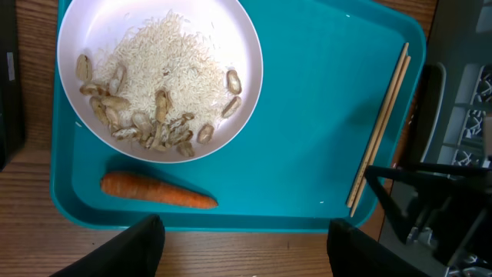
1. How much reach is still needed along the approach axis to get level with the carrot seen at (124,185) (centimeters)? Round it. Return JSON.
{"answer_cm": 13}
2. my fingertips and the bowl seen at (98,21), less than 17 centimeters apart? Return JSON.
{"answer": false}
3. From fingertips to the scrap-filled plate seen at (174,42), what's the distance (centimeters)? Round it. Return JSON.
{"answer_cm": 21}
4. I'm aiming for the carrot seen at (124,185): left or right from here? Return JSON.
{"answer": "left"}
